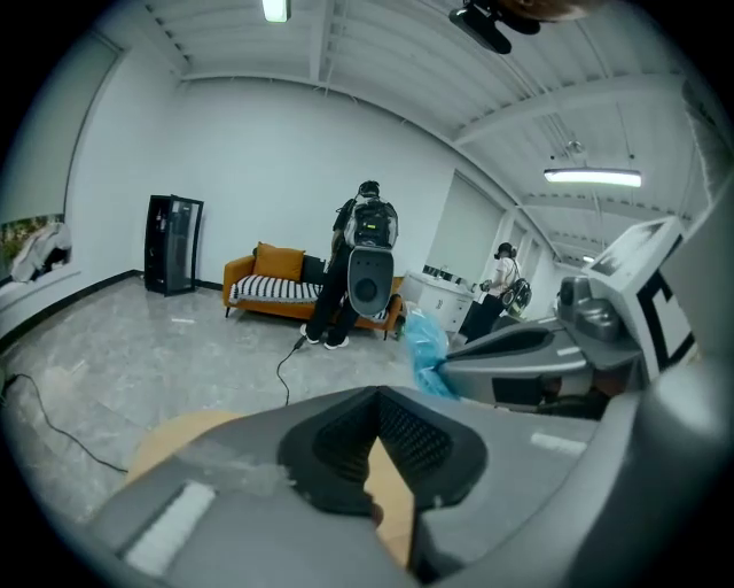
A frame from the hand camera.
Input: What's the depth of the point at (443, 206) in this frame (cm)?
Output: About 216.6 centimetres from the camera.
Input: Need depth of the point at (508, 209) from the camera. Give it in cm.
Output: I'd say 257.6 centimetres.
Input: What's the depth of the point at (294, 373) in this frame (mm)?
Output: Maybe 1083 millimetres.
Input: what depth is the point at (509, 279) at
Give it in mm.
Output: 1602 millimetres from the camera.
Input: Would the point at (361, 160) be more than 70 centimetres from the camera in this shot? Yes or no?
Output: Yes
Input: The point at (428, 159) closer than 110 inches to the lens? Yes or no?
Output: Yes
